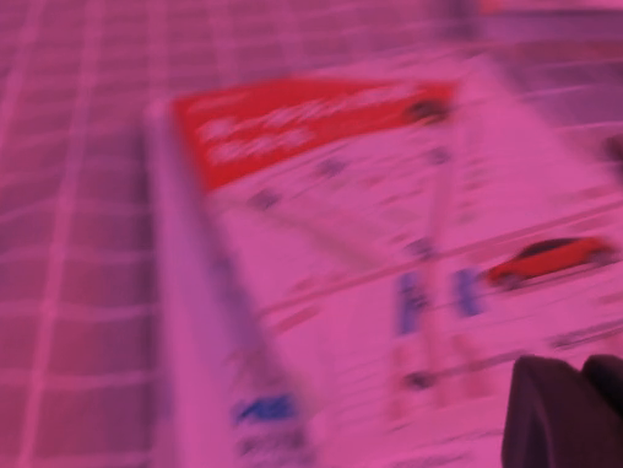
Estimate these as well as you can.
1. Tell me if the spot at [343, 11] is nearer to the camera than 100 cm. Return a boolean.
true
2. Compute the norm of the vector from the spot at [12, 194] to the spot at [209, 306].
roughly 15.5 cm
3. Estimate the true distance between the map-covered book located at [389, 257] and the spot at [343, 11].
roughly 31.2 cm
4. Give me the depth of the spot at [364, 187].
roughly 34.6 cm
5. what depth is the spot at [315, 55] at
roughly 51.2 cm
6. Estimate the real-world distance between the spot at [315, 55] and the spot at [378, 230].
roughly 22.7 cm
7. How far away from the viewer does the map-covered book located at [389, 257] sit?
roughly 30.7 cm
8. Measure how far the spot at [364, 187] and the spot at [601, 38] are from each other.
roughly 26.7 cm
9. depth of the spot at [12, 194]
roughly 39.7 cm
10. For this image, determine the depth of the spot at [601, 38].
roughly 51.9 cm
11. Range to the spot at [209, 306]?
roughly 30.9 cm
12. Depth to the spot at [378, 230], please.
roughly 32.1 cm
